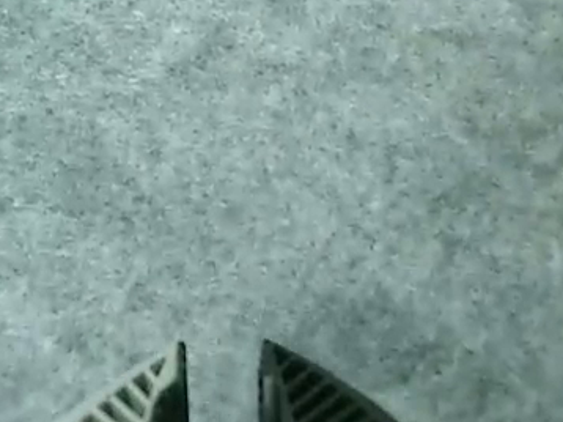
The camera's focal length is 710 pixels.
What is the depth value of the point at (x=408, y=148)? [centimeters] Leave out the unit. 17.6
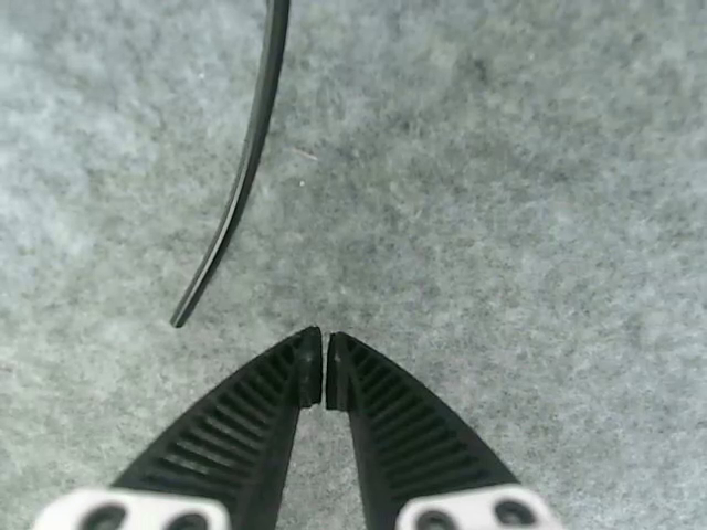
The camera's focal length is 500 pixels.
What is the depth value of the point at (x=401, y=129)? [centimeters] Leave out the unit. 11.5
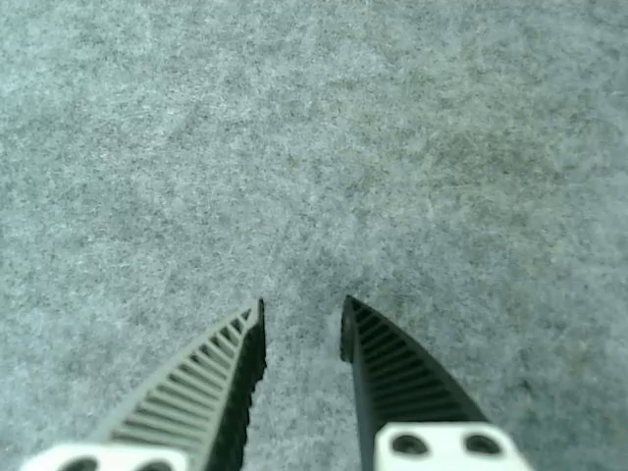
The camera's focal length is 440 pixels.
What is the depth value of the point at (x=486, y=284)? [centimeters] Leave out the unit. 16.4
